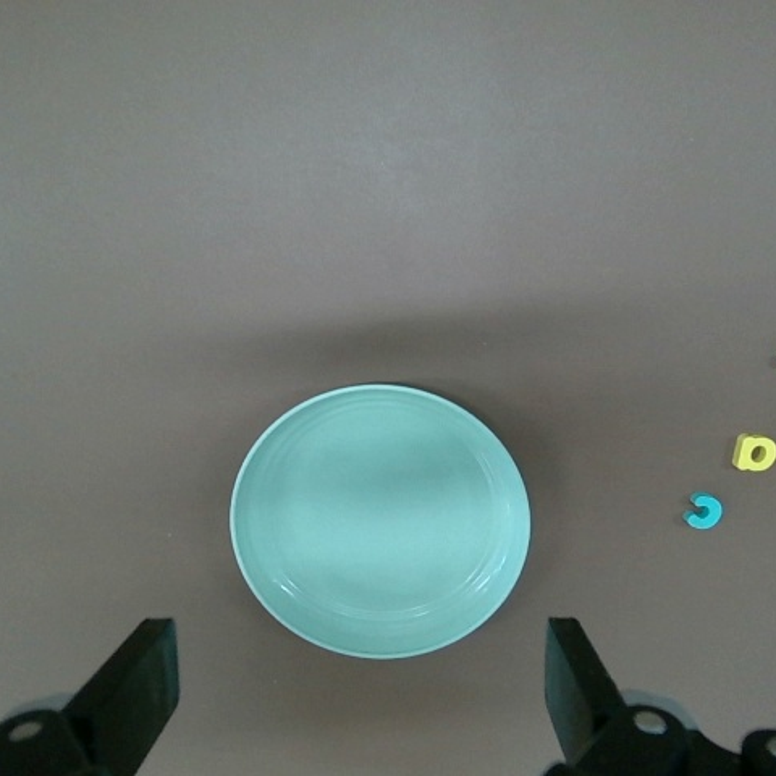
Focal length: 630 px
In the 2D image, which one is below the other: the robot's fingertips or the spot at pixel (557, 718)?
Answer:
The spot at pixel (557, 718)
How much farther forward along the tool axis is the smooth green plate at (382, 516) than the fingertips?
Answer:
26.6 centimetres
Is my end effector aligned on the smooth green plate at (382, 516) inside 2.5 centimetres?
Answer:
No
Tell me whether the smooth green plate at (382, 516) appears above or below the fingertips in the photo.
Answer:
Above
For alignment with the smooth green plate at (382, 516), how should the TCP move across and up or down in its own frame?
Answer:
0.4 centimetres left / 4.5 centimetres down
